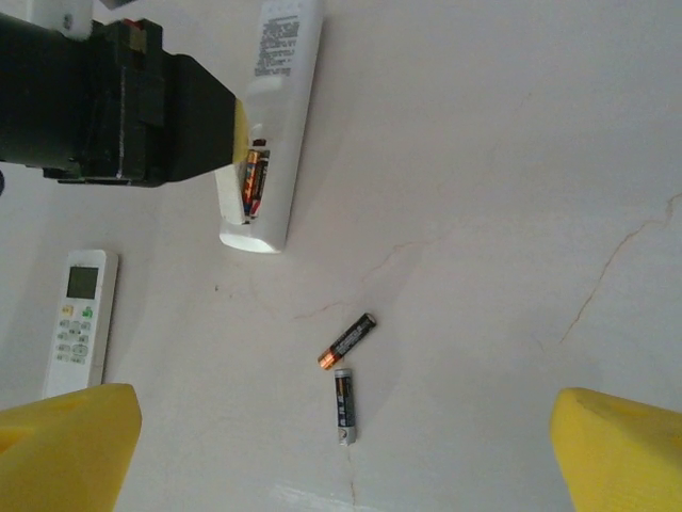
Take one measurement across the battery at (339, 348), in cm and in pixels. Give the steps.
Physical size: about 4.4 cm
Edges: (320, 366), (373, 317)
Size in the image = sqrt((373 - 320)^2 + (366 - 317)^2) = 72 px
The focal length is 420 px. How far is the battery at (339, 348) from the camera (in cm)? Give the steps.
Depth = focal length * physical size / size in the image = 420 * 4.4 / 72 = 25.7 cm
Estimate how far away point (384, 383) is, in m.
0.25
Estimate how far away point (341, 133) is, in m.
0.29
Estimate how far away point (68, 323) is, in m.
0.35
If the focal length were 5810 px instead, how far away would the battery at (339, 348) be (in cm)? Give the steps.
Depth = focal length * physical size / size in the image = 5810 * 4.4 / 72 = 355.1 cm
